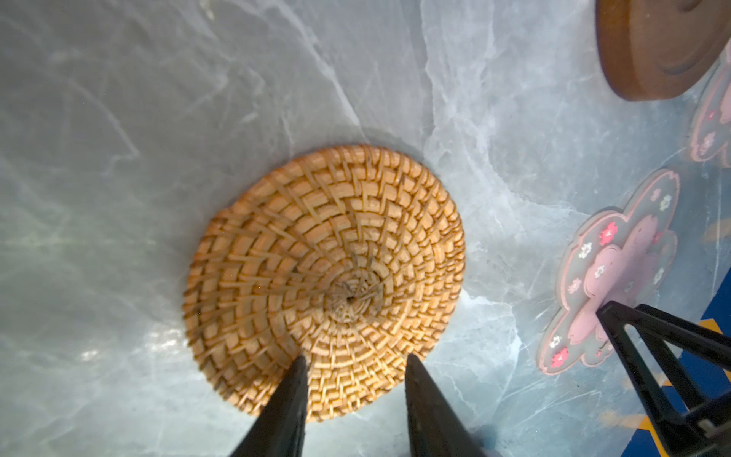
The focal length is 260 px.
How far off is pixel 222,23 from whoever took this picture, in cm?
Around 6.4 cm.
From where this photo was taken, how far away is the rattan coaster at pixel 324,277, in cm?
8.8 cm or so.
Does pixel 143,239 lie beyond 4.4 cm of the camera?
Yes.
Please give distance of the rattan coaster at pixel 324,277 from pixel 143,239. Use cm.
Somewhere around 5.3 cm.
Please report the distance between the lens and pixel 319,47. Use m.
Roughly 0.073 m.
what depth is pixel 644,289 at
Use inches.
8.6 in, roughly.
